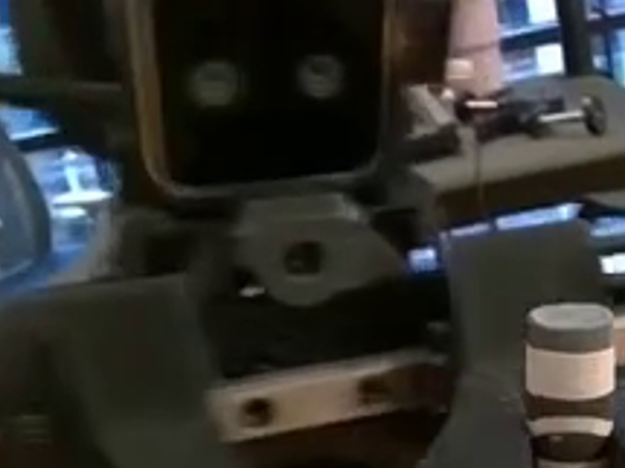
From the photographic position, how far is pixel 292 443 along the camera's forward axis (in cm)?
17.0

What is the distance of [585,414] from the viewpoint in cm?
9.1

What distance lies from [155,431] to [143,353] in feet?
0.038

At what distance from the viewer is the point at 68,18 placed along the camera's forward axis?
220 millimetres

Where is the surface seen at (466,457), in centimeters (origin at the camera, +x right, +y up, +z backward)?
(1.4, -2.0, -8.1)

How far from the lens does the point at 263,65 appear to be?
169mm

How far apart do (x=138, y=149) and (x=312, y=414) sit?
56mm

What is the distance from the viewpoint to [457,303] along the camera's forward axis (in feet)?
0.490

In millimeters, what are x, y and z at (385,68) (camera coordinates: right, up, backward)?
(14, 30, -173)

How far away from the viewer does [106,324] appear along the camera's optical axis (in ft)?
0.469

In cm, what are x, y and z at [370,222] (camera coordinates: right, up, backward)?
(1.2, 0.2, -17.9)

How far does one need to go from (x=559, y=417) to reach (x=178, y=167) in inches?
4.04

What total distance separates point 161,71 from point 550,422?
0.333 ft

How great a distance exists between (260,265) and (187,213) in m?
0.020

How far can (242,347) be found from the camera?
16.9 cm

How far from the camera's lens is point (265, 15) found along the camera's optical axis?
16.5cm

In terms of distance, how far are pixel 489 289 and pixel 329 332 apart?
34 millimetres

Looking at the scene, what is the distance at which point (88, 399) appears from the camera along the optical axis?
138mm
